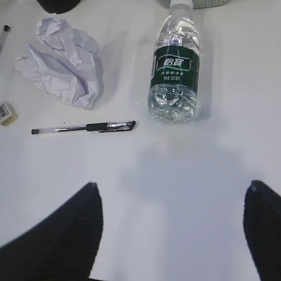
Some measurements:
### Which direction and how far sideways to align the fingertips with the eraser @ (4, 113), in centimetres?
From here, 23.9 cm to the left.

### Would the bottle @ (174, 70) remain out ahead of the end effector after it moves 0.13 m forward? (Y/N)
Y

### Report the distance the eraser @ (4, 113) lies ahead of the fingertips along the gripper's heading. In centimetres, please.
30.4 cm forward.

